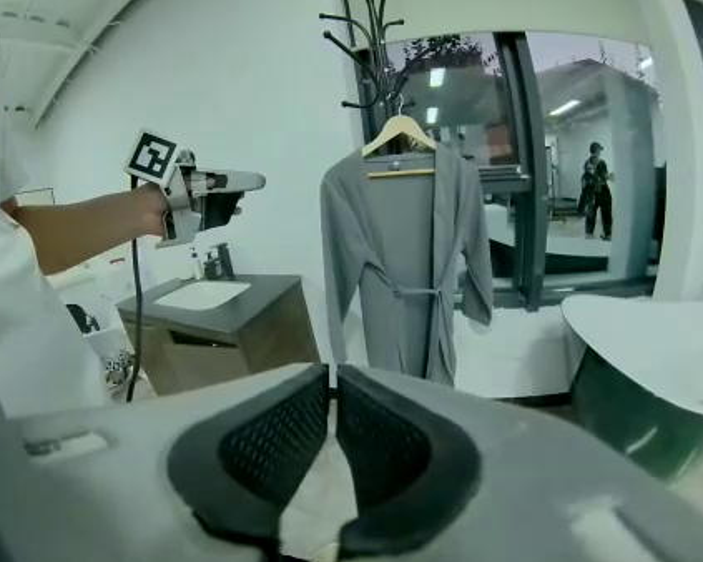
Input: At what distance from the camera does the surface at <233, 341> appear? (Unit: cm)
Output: 71.0 cm.
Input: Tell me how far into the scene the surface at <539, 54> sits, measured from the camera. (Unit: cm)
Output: 68.9 cm.
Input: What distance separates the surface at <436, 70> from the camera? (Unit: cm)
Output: 85.0 cm.
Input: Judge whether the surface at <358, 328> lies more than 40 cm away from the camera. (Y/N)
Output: Y.
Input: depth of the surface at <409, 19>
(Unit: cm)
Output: 71.3 cm.
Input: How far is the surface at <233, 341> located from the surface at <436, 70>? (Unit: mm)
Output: 1339 mm.
